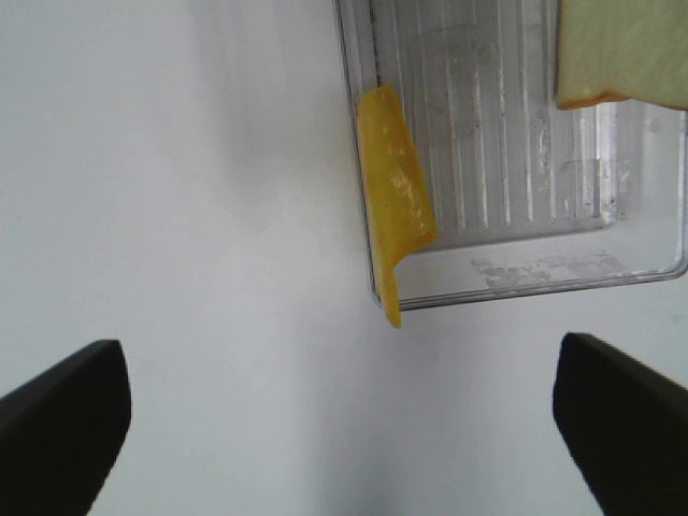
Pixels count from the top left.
| point [363, 191] z-depth | 257 millimeters. |
| point [635, 206] distance to camera | 266 millimeters. |
| which nearer point [501, 400] vs point [41, 102] | Point [41, 102]. |
| point [622, 249] depth | 271 millimeters. |
| est. distance point [622, 249] to point [315, 272] | 156 millimeters. |
| measured depth of point [315, 272] | 272 millimeters. |
| camera range to point [46, 337] | 279 millimeters. |
